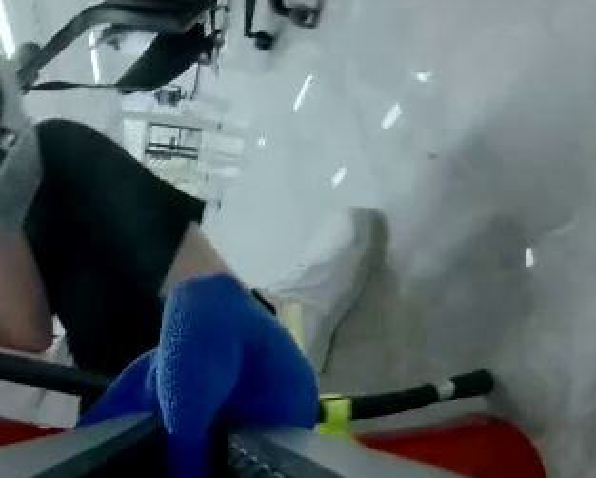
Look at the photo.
Prompt: Tell me how far it is between the surface at (8,124) and the cloth at pixel (208,364).
Response: 0.199 meters

Prompt: At what distance from the camera does the surface at (421,376) appear?
Response: 0.293 meters

Prompt: how far is it the surface at (368,128) to the surface at (101,410)
Response: 0.440 meters

Prompt: Say which is nearer to the lens: the cloth at pixel (208,364) or the surface at (368,128).
Response: the cloth at pixel (208,364)

Prompt: Could you estimate how far the surface at (8,124) is from the camera?
Response: 0.120 meters

Prompt: How far from the surface at (284,400) is the surface at (357,138)?
Response: 0.412 meters

Prompt: Measure the straight-line distance from the surface at (238,429) to the surface at (421,376).
Response: 0.268 meters

